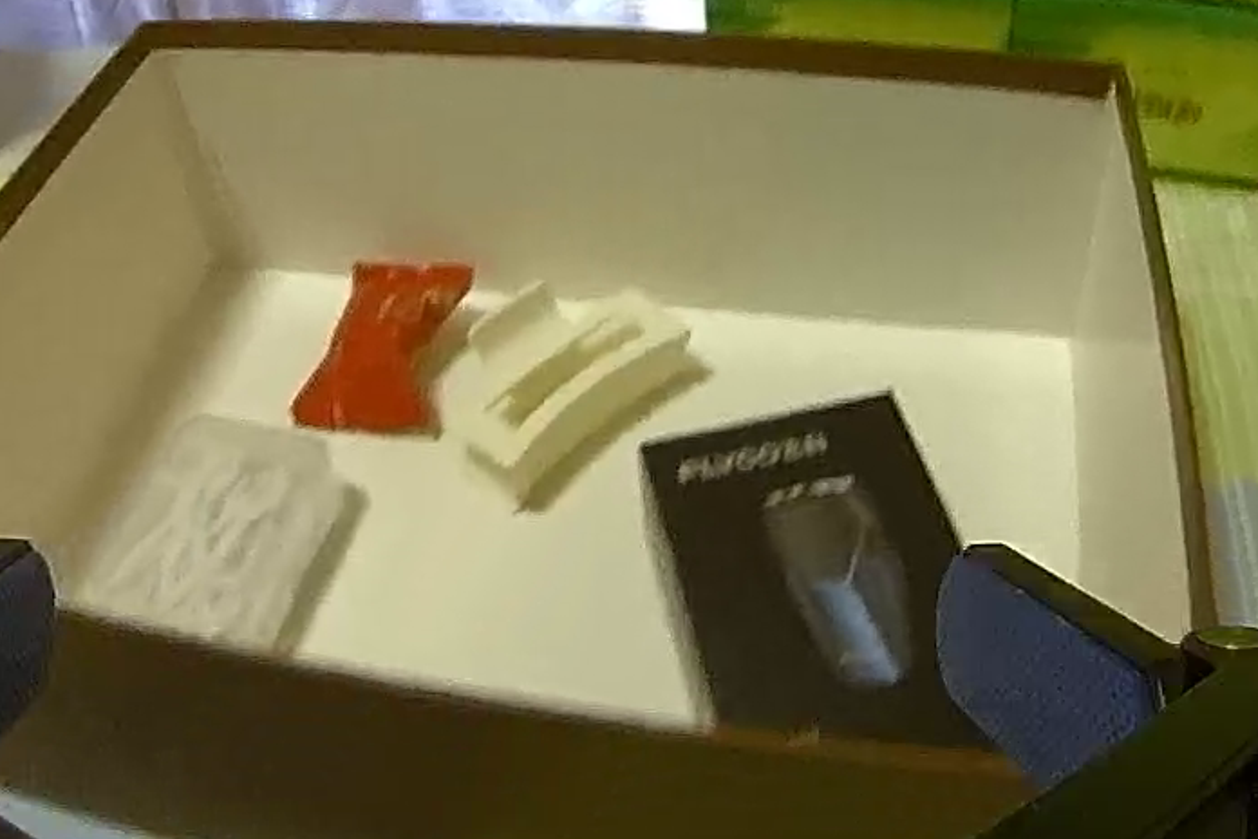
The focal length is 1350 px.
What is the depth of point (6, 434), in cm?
41.0
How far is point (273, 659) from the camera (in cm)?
26.0
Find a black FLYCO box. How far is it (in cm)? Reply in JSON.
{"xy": [807, 525], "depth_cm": 36.0}
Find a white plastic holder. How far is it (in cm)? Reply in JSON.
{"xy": [546, 378], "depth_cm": 45.1}
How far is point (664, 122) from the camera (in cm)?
45.0
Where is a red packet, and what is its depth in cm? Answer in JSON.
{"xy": [366, 386], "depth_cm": 46.3}
